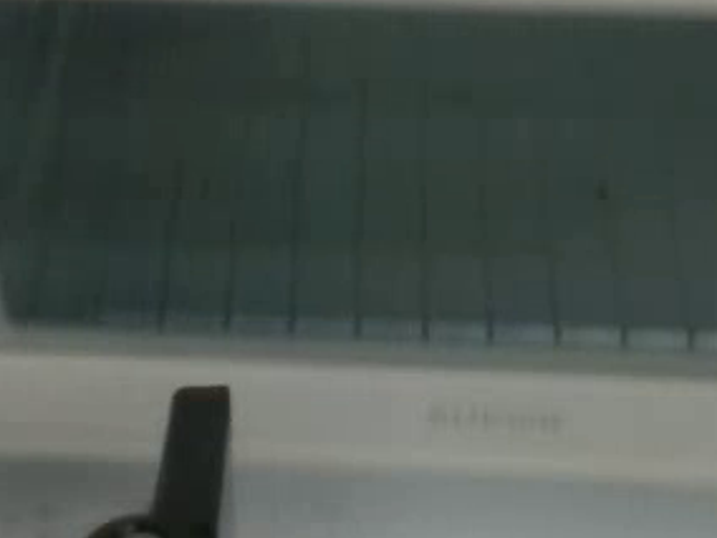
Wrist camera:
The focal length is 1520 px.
Operator: How far is the surface at x=306, y=443 away from the surface at x=703, y=440?
[A] 129 mm [B] 233 mm [C] 419 mm
Robot: A
Operator: Between the surface at x=521, y=455 and the surface at x=438, y=455, what's the distance?
[A] 27 mm [B] 14 mm
Robot: A
Operator: Report the point-to-point distance between the surface at x=483, y=430 and the surface at x=609, y=503.
[A] 87 mm [B] 60 mm [C] 42 mm [D] 125 mm
Robot: B
Operator: Tell me how far into the scene the surface at x=521, y=455 sits, measured from the camera.
[A] 1024 mm [B] 513 mm [C] 129 mm [D] 257 mm
Robot: B
